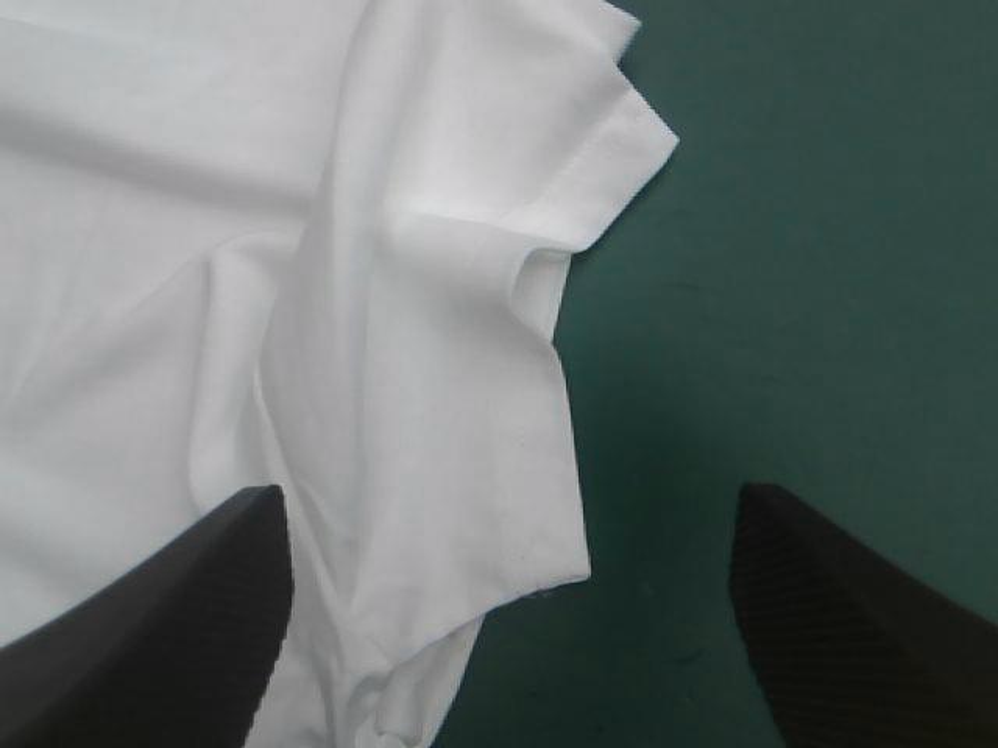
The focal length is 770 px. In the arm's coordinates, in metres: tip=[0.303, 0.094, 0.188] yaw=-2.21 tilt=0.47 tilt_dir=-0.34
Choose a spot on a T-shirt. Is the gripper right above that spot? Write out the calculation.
T-shirt: pixel (297, 222)
Where the gripper would land: (553, 476)
Offset right in the image ~ -0.081 m
Offset up in the image ~ 0.076 m
Image right, in the arm's axes = (cos(yaw), sin(yaw)) = (cos(-2.21), sin(-2.21)) = (-0.597, -0.803)
Image up, in the arm's axes = (-sin(yaw), cos(yaw)) = (0.803, -0.597)
Move = offset right * image right + offset up * image up = -0.081 * (-0.597, -0.803) + 0.076 * (0.803, -0.597) = (0.109, 0.020) m
Goal = tip + move = (0.303, 0.094) + (0.109, 0.020) = (0.412, 0.114) m
Length of the move = sqrt(0.109**2 + 0.020**2) = 0.111 m
Lined up (within 0.02 m)? 0.111 >= 0.02, so no
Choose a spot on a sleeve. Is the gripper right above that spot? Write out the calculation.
Sleeve: pixel (493, 144)
Where the gripper would land: (553, 476)
Offset right in the image ~ -0.019 m
Offset up in the image ~ 0.097 m
Image right, in the arm's axes = (cos(yaw), sin(yaw)) = (cos(-2.21), sin(-2.21)) = (-0.597, -0.803)
Image up, in the arm's axes = (-sin(yaw), cos(yaw)) = (0.803, -0.597)
Move = offset right * image right + offset up * image up = -0.019 * (-0.597, -0.803) + 0.097 * (0.803, -0.597) = (0.089, -0.043) m
Goal = tip + move = (0.303, 0.094) + (0.089, -0.043) = (0.392, 0.051) m
Length of the move = sqrt(0.089**2 + (-0.043)**2) = 0.099 m
Lined up (within 0.02 m)? 0.099 >= 0.02, so no
